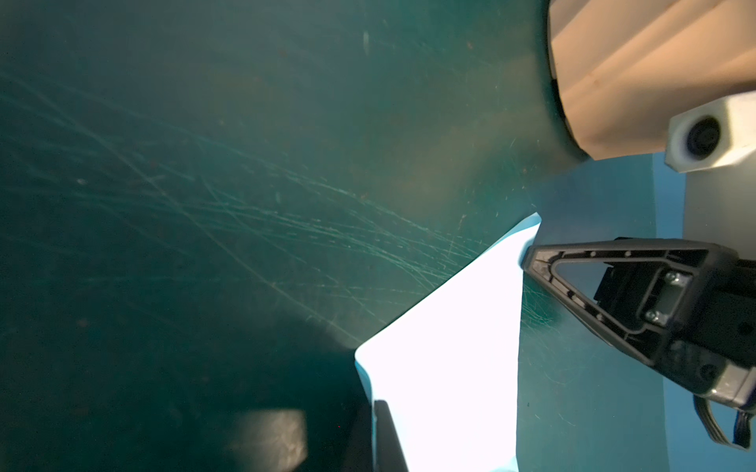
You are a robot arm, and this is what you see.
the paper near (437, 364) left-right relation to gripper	right
